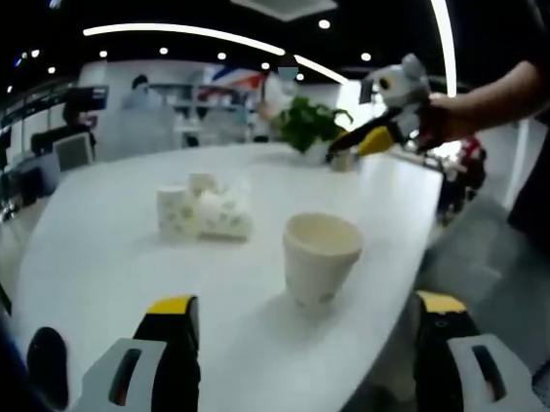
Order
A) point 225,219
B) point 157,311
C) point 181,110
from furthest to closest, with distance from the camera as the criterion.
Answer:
point 181,110 → point 225,219 → point 157,311

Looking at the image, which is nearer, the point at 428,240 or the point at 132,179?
the point at 428,240

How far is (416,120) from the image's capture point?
0.213 meters

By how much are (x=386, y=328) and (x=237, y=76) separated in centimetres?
604.7

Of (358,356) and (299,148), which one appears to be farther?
(299,148)

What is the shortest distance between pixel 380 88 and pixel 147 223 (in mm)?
466

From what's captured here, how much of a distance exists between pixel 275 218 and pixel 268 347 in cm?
26.5

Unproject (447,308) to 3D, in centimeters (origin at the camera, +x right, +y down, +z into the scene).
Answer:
(8.2, 5.1, 6.6)

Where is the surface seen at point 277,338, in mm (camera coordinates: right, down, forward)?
(-1, 129, 173)

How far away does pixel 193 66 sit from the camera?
4.019 metres

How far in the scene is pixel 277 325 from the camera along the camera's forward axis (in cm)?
18.8

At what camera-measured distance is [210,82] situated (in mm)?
4457

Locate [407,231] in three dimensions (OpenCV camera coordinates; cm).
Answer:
(29.0, 5.6, 39.1)

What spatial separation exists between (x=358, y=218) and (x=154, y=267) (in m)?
0.405

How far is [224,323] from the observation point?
18.4 cm

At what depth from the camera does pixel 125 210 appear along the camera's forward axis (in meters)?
0.377

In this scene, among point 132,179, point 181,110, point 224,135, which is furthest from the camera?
point 181,110

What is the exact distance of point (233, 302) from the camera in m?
0.212

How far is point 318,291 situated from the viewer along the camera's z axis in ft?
0.575

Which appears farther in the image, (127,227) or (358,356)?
(127,227)

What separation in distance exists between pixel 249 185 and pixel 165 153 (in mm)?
703

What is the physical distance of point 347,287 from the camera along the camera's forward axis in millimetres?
242

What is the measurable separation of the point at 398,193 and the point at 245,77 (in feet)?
18.733
